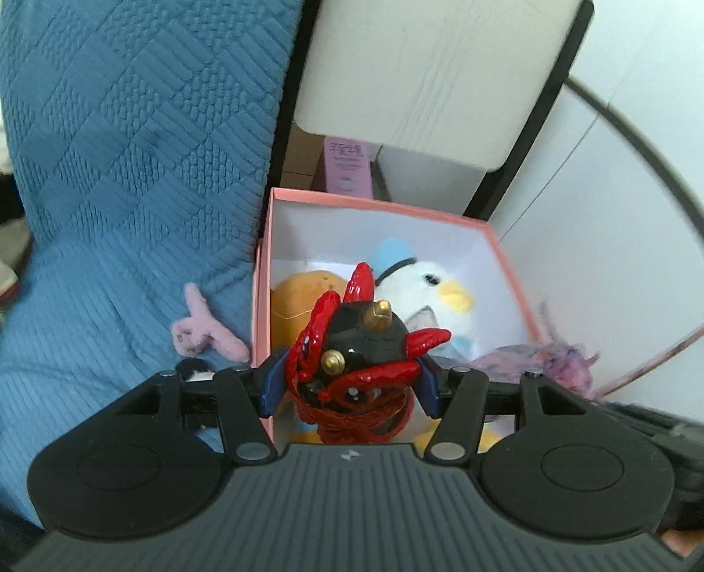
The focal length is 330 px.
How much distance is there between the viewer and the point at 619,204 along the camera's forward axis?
347 mm

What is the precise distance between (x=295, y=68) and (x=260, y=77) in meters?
0.04

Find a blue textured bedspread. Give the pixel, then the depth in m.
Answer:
(118, 185), 0.305 m

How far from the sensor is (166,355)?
326 mm

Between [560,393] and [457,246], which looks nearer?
[560,393]

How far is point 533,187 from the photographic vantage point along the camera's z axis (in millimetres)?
519

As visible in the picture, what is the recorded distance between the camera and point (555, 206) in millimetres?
471

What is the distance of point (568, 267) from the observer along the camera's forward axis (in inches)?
17.38

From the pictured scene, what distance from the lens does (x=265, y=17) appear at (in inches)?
8.01

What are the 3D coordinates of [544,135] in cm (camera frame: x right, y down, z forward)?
(35.2, -26.4, 48.5)

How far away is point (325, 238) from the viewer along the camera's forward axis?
1.354 ft

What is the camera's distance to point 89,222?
0.34 m

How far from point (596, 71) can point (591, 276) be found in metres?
0.35

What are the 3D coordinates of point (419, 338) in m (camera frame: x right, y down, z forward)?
(0.027, 0.023, 0.128)

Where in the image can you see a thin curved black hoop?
(650, 149)

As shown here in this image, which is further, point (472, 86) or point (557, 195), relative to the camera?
point (557, 195)

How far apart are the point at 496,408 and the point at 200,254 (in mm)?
386

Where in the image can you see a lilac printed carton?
[350,165]

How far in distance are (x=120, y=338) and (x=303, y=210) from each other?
0.27 metres

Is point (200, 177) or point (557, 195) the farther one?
point (557, 195)
